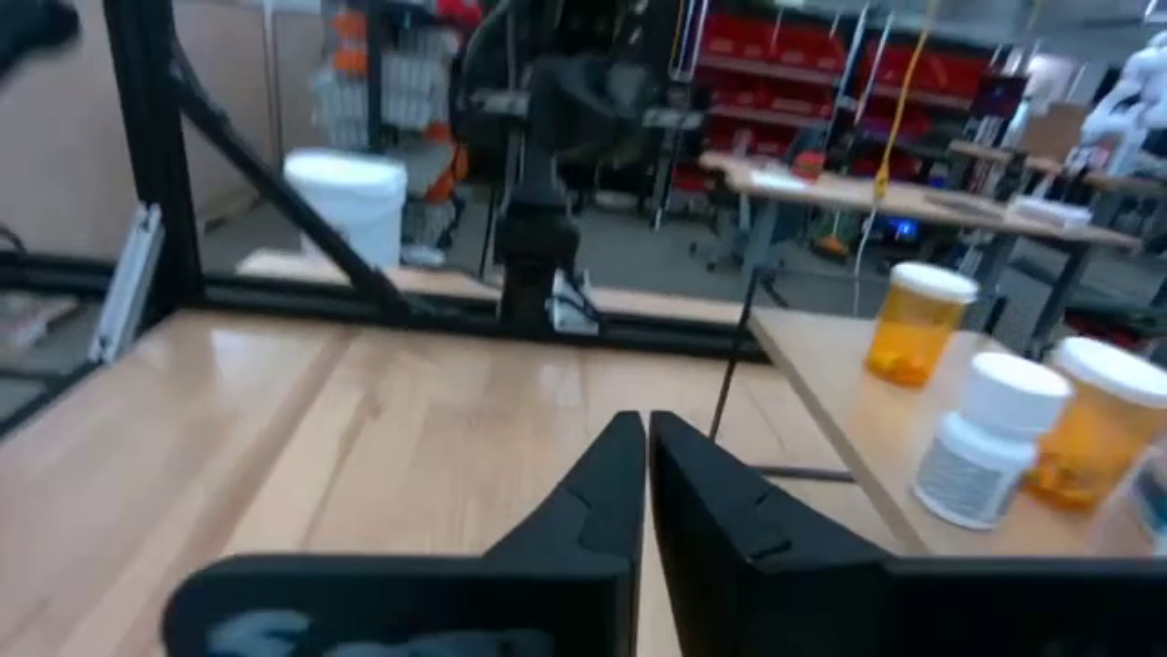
(1) From where the camera stands, is the white medicine bottle near 978,462 or the cap near 934,281 closer?
Solution: The white medicine bottle.
(2) Determine the length of the white medicine bottle near 978,462.
Solution: Approximately 2.9 inches.
